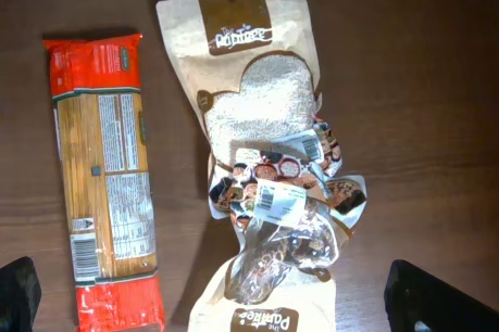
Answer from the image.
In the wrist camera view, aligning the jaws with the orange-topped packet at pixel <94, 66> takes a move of 117 millimetres left and 1 millimetre up.
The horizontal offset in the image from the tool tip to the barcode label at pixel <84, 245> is 122 millimetres left.
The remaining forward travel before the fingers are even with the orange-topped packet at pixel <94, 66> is 269 millimetres.
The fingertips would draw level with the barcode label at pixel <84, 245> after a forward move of 189 millimetres.
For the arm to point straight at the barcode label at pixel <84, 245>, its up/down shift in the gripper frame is 150 millimetres down.
